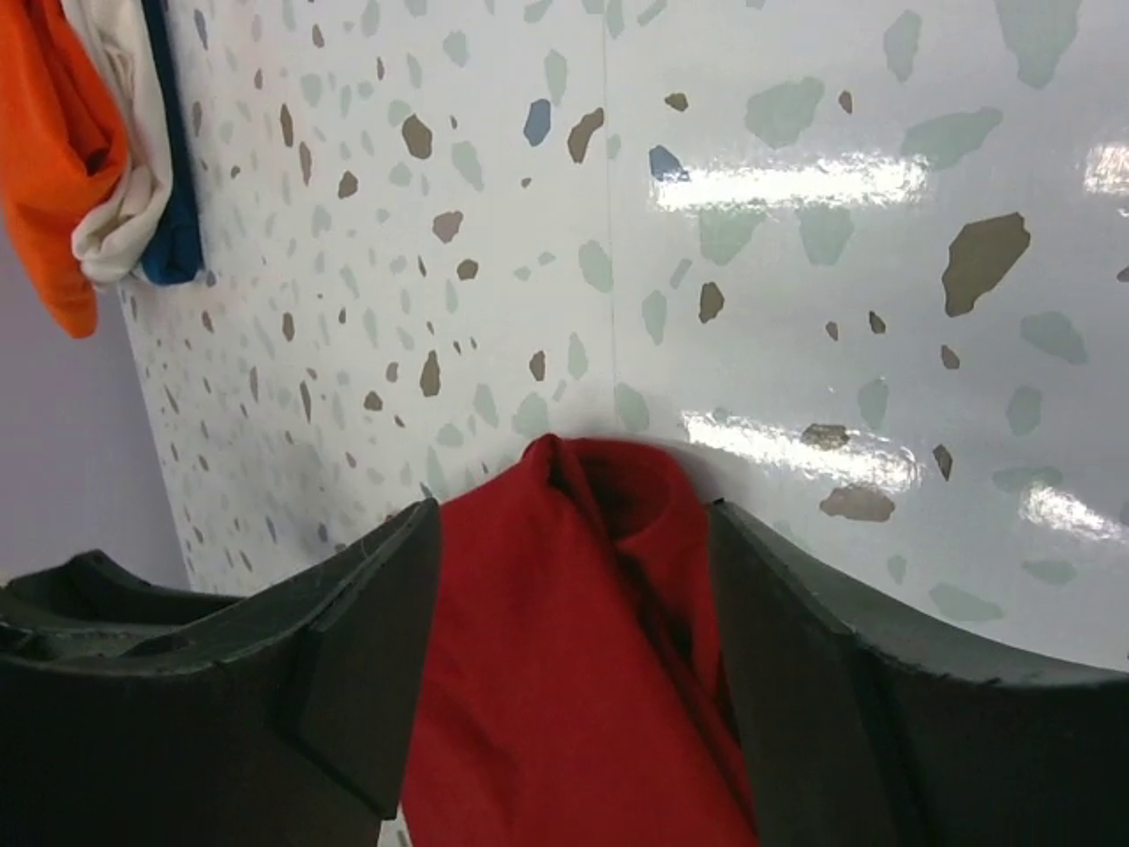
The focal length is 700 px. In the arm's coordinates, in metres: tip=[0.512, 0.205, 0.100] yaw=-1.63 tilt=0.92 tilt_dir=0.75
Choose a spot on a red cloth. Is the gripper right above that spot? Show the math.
Red cloth: at (574, 727)
Spot straight below the gripper: (767, 434)
Gap right in the image ~ -0.061 m
Gap up in the image ~ -0.129 m
Image right, in the arm's axes = (cos(yaw), sin(yaw)) = (cos(-1.63), sin(-1.63)) = (-0.059, -0.998)
Image up, in the arm's axes = (-sin(yaw), cos(yaw)) = (0.998, -0.059)
Move = gap right * image right + gap up * image up = -0.061 * (-0.059, -0.998) + (-0.129) * (0.998, -0.059) = (-0.125, 0.068) m
Target = tip + move = (0.512, 0.205) + (-0.125, 0.068) = (0.387, 0.273) m
Distance to move = sqrt((-0.125)**2 + 0.068**2) = 0.142 m
Lined up (within 0.02 m)? 0.142 >= 0.02, so no
